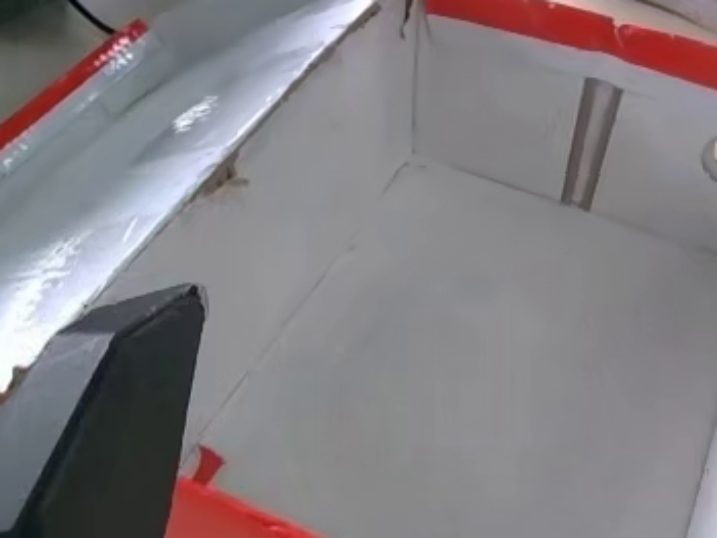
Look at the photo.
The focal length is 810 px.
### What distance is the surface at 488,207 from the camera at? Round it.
32cm

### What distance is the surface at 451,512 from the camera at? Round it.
24cm

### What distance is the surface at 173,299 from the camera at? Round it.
10cm

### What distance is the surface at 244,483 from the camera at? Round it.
24cm

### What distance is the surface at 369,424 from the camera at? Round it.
26cm

